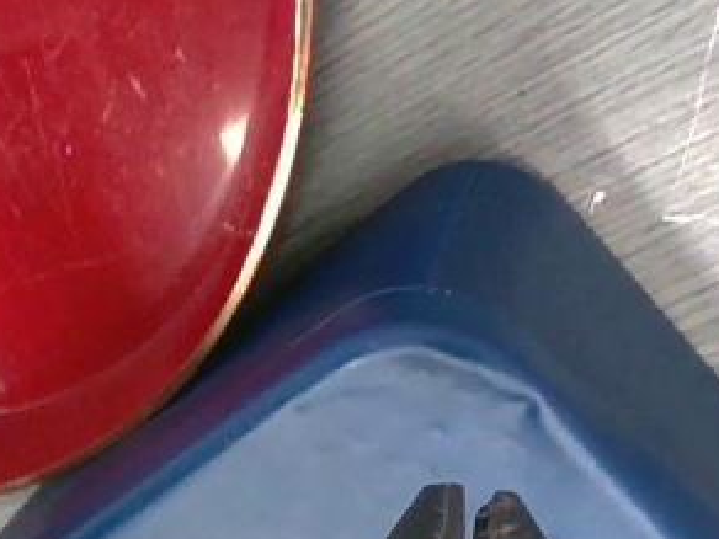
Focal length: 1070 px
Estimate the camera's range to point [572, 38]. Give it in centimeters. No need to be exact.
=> 21 cm
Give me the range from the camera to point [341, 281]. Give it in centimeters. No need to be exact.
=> 20 cm
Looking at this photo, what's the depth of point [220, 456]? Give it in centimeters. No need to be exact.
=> 19 cm
